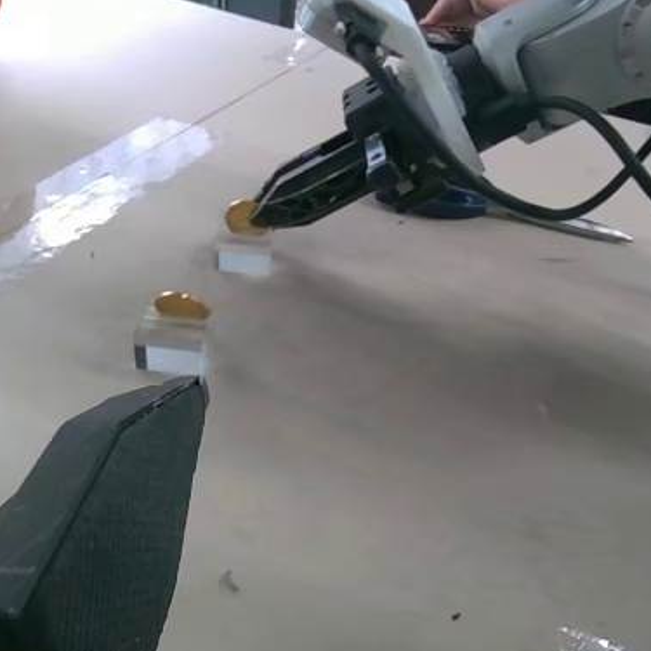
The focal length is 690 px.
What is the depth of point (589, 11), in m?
0.28
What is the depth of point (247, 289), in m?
0.34
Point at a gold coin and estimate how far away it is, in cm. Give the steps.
Location: (170, 304)
Opposite edges: (155, 302), (209, 308)
Size in pixels = √((209 - 155)² + (308 - 302)²) = 54 px
Actual size ≈ 2.3 cm
Depth = focal length · actual size / size in pixels = 690 · 2.3 / 54 = 29.4 cm
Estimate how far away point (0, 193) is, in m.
0.38
